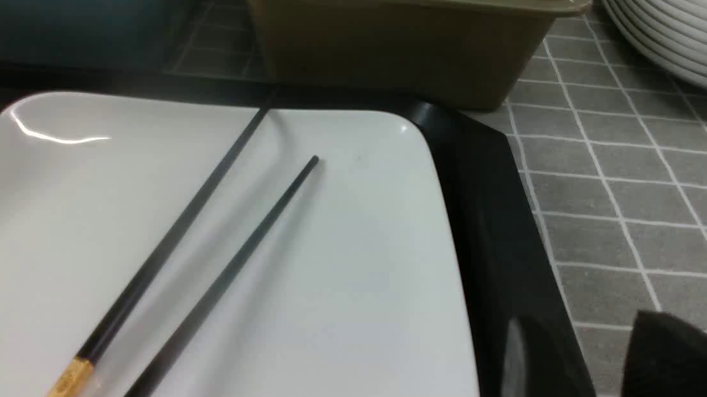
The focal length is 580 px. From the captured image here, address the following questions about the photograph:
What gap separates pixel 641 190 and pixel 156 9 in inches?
12.73

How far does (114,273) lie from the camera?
27.3 centimetres

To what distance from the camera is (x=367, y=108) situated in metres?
0.377

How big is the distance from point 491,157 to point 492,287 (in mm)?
94

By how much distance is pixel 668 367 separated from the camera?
0.087 meters

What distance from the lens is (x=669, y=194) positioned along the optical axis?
0.360 metres

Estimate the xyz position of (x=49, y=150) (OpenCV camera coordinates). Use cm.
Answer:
(-16.6, -2.6, 32.8)

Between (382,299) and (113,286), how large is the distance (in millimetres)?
122

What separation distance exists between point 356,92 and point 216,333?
19.0cm

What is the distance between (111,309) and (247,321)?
0.193 feet

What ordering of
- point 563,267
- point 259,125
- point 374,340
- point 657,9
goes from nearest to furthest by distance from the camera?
1. point 374,340
2. point 563,267
3. point 259,125
4. point 657,9

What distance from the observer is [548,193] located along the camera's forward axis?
0.350 meters

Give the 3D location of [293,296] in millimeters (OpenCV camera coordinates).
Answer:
(-28, 46, 271)

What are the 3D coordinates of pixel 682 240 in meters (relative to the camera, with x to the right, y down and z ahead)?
(0.190, 0.024, 0.329)

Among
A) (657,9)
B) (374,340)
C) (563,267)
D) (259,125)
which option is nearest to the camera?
(374,340)

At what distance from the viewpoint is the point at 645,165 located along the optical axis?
38.0cm

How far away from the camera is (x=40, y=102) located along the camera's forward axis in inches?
12.98

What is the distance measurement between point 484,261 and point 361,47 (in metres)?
0.167

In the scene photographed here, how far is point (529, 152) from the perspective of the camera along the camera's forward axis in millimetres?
381

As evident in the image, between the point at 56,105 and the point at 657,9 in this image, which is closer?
the point at 56,105

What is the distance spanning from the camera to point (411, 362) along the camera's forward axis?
249mm

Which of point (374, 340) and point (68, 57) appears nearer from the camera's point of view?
point (374, 340)

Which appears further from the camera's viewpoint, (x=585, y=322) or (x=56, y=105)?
(x=56, y=105)
